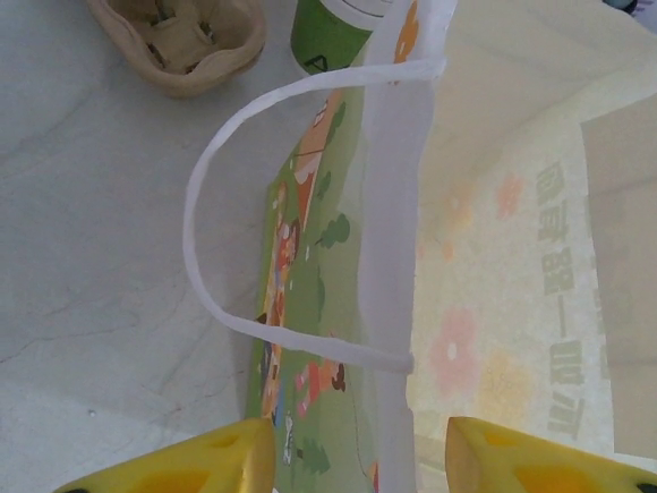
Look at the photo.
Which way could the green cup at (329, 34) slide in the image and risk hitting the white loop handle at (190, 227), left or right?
Left
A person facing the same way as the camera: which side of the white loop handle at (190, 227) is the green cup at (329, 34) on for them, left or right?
Right
